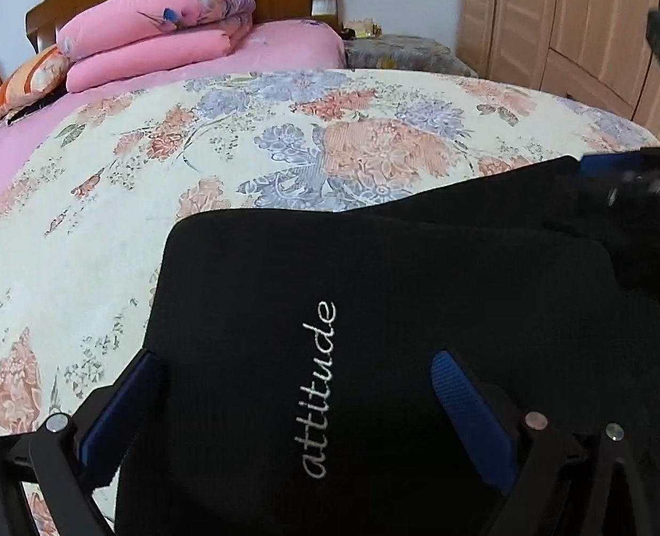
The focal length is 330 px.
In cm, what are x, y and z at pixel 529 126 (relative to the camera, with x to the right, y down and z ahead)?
(22.9, -15.5, 29.6)

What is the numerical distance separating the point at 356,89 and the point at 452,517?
0.38 meters

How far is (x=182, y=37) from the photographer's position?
75.4 cm

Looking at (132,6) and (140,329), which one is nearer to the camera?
(140,329)

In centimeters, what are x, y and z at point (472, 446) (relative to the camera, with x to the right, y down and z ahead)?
(4.1, 5.0, 7.6)

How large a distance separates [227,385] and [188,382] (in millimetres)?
14

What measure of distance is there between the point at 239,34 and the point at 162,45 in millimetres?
292

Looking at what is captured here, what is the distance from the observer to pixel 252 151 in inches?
10.16

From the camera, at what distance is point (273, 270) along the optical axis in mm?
126

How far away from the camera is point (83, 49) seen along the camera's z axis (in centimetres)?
70.4

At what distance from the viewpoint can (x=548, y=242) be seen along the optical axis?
139 mm

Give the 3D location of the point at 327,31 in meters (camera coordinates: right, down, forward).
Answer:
(0.014, -0.882, 1.004)

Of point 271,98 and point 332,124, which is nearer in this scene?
point 332,124

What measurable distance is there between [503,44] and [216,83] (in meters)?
1.14

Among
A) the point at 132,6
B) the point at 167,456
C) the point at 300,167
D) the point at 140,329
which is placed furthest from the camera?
the point at 132,6

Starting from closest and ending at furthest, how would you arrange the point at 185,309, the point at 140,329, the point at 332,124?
the point at 185,309 < the point at 140,329 < the point at 332,124

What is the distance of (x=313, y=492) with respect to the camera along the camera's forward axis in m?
0.09

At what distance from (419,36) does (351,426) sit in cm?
178.3

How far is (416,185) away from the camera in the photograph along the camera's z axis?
0.732 feet

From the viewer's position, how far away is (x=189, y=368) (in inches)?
4.12

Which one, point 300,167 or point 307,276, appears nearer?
point 307,276

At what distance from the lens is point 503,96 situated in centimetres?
35.2

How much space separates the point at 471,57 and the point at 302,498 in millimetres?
1664
